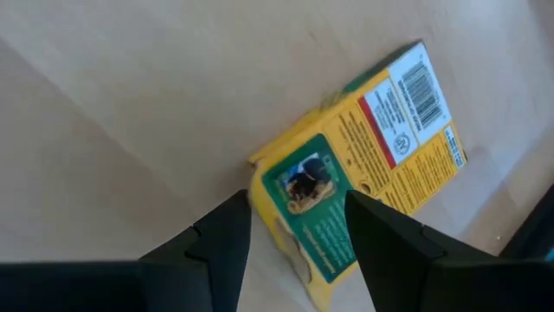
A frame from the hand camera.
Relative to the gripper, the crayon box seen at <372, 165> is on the right.
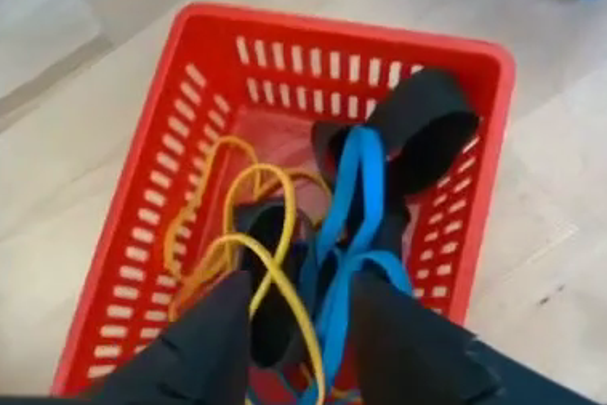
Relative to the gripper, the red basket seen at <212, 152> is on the left.
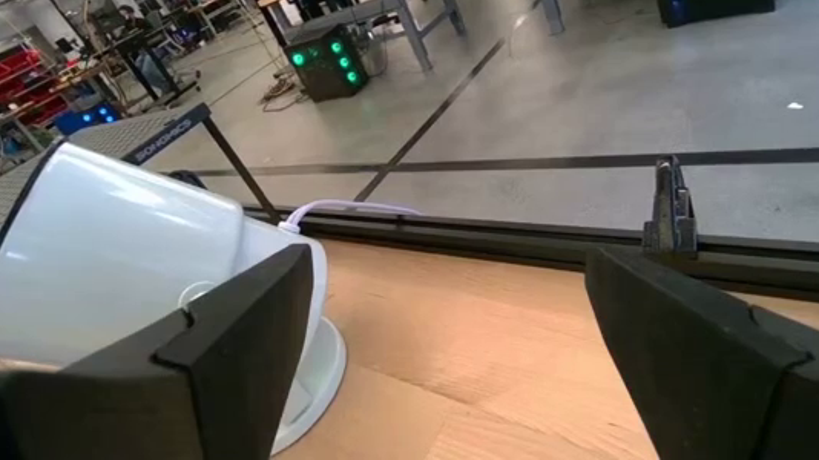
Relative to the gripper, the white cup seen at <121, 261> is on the left.
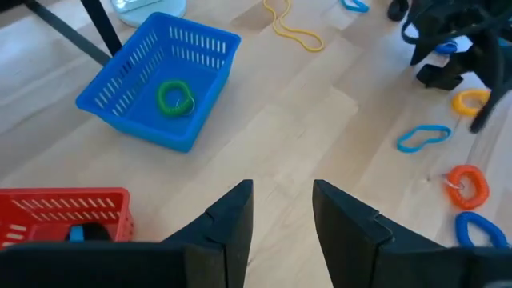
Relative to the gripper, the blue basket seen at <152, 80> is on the left.
